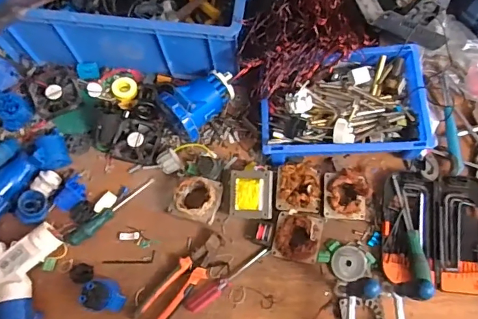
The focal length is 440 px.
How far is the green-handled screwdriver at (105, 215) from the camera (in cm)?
80.0
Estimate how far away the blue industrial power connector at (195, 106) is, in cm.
82.1
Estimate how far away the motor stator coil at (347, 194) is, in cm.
81.4
